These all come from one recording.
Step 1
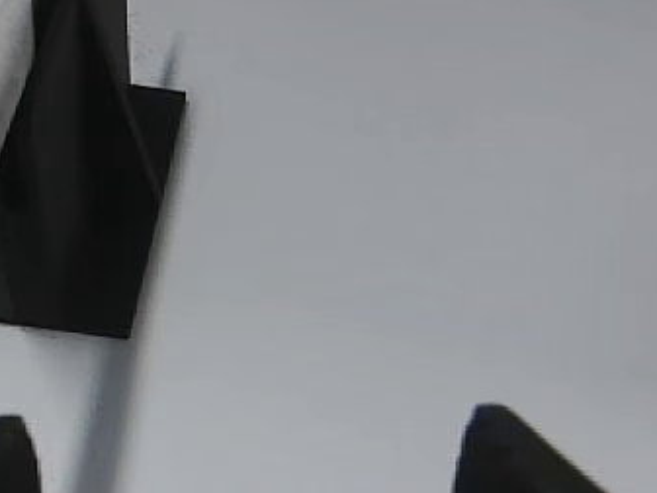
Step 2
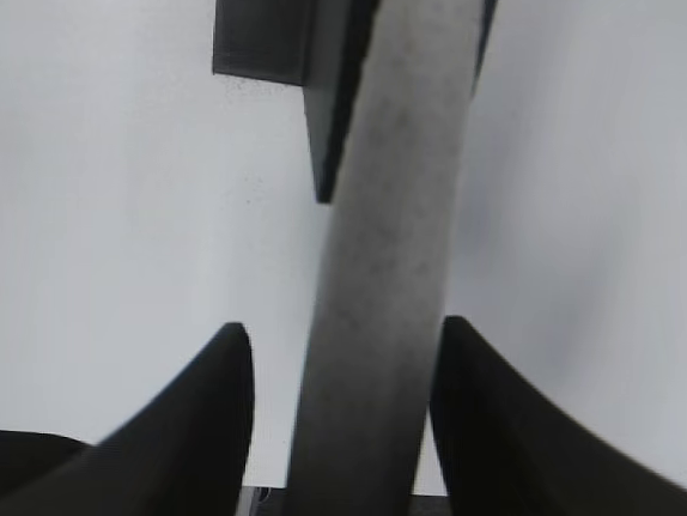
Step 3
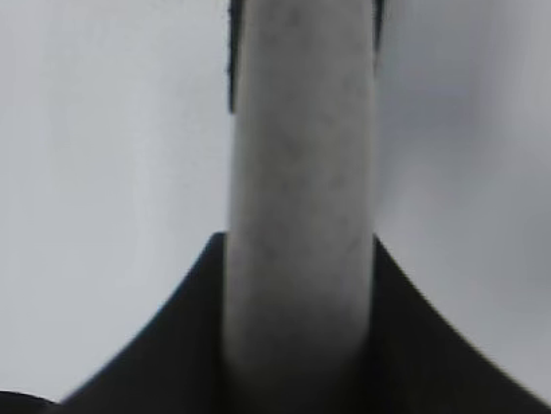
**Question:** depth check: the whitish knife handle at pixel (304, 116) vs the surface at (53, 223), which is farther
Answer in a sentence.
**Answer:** From the camera's viewpoint, the farther of the whitish knife handle at pixel (304, 116) and the surface at (53, 223) is the surface at (53, 223).

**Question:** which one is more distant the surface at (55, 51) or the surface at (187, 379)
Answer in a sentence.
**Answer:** Measured from the camera, the farther of the surface at (55, 51) and the surface at (187, 379) is the surface at (55, 51).

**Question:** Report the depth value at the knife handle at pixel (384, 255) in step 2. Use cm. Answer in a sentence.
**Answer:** The camera sees the knife handle at pixel (384, 255) in step 2 at a depth of 8.0 cm.

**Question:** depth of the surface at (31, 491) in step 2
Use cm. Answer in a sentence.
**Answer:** Judging by eye, the surface at (31, 491) in step 2 is 6.7 cm from the camera.

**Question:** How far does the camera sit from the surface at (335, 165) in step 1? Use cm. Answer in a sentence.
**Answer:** The distance between the lens and the surface at (335, 165) in step 1 is 48.9 cm.

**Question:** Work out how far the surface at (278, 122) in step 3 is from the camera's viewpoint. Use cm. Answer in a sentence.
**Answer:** From the lens, the surface at (278, 122) in step 3 is about 8.2 cm away.

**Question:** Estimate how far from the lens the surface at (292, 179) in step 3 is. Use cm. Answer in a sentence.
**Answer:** From the lens, the surface at (292, 179) in step 3 is about 8.2 cm away.

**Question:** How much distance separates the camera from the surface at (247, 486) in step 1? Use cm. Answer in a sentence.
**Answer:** The surface at (247, 486) in step 1 sits 37.1 cm from the camera.

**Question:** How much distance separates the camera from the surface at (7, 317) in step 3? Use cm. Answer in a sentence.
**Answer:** From the lens, the surface at (7, 317) in step 3 is about 25.3 cm away.

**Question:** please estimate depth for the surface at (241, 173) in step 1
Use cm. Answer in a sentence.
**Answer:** Along the camera's viewing axis, the surface at (241, 173) in step 1 is 47.8 cm out.

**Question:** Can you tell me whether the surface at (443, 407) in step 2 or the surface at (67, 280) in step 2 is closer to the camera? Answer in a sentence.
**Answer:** In the depth comparison of the surface at (443, 407) in step 2 and the surface at (67, 280) in step 2, the closer one is the surface at (443, 407) in step 2.

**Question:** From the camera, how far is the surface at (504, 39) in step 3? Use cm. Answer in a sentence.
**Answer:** Judging by eye, the surface at (504, 39) in step 3 is 21.1 cm from the camera.

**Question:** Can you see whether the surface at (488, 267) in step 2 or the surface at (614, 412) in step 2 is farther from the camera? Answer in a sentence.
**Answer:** In terms of distance to the camera, between the surface at (488, 267) in step 2 and the surface at (614, 412) in step 2 the larger belongs to the surface at (614, 412) in step 2.

